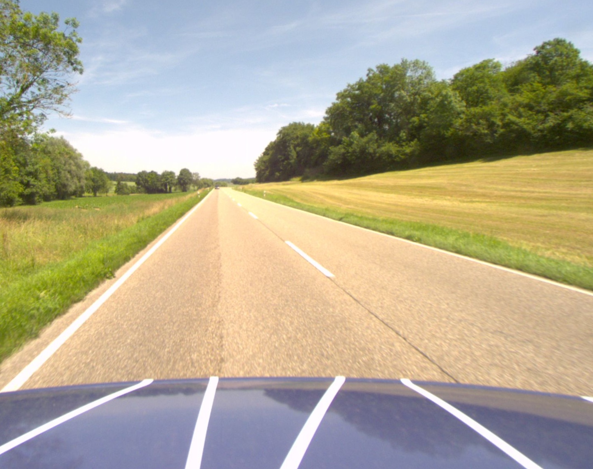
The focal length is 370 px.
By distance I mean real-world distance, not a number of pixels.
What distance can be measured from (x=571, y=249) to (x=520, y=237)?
7.24ft

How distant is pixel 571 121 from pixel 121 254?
6669 centimetres

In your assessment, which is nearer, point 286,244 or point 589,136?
point 286,244

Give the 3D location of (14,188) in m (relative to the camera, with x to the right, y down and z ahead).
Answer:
(-56.25, -8.61, 63.97)

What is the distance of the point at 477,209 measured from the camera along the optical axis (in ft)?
83.6

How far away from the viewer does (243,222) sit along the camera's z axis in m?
17.2

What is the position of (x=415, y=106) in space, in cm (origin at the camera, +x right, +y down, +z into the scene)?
(2394, -2733, 8381)

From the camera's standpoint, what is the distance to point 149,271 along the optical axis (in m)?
7.36

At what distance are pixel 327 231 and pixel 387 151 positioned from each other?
73160 millimetres

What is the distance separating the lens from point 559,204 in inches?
989

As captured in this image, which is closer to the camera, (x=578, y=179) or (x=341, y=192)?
(x=578, y=179)

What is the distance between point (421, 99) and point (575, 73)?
2283cm

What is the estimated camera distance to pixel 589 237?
1579cm

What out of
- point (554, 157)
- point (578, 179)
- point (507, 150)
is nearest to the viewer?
point (578, 179)

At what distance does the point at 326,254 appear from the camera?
9718 mm

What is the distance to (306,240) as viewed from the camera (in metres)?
12.3

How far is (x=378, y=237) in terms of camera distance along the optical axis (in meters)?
13.7

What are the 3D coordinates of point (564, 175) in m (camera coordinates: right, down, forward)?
(20.50, -5.00, 34.78)

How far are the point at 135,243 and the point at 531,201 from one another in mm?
26082

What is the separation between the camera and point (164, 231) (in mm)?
13149

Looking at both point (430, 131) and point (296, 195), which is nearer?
point (296, 195)

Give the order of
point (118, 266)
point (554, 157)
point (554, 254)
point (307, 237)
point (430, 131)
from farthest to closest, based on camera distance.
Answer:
point (430, 131)
point (554, 157)
point (554, 254)
point (307, 237)
point (118, 266)

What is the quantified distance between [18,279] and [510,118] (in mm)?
69991
